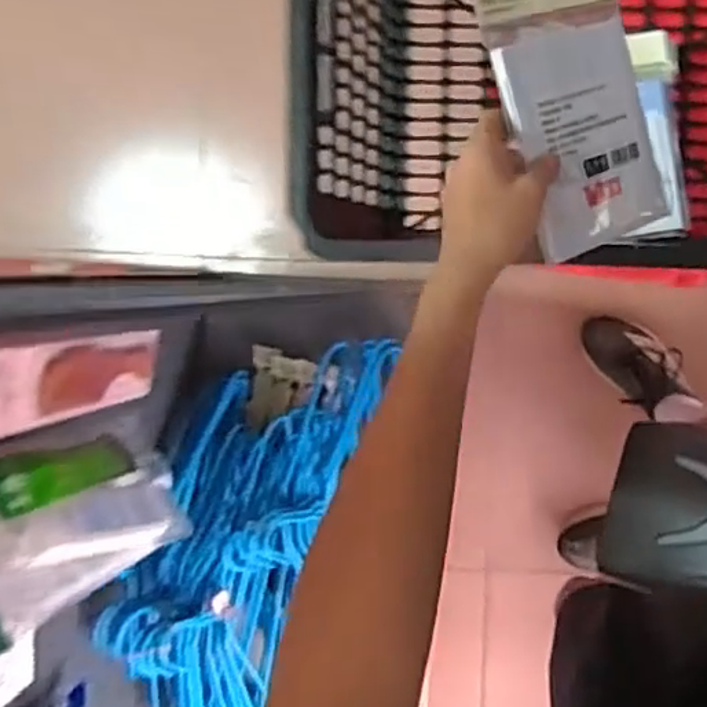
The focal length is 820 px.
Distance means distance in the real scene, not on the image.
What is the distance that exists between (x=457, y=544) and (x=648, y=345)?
48.0 cm

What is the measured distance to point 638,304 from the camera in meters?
1.291

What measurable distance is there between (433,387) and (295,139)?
28.4 cm

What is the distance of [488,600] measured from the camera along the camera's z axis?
141.8 centimetres

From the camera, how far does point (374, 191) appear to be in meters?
0.824

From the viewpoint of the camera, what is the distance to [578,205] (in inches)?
21.98

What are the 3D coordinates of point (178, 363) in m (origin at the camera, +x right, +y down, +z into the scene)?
(-0.232, 0.007, 1.287)

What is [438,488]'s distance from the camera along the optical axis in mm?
440

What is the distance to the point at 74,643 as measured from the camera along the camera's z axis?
1.134 metres

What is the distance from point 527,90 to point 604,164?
0.266ft

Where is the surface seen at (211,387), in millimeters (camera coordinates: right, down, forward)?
(-186, 42, 1284)

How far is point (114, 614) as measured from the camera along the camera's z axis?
1155 mm

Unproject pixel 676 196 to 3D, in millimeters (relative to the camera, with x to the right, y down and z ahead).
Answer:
(319, -157, 746)

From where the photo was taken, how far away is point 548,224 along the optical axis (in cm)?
55.4

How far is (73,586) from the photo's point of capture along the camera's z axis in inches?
34.32
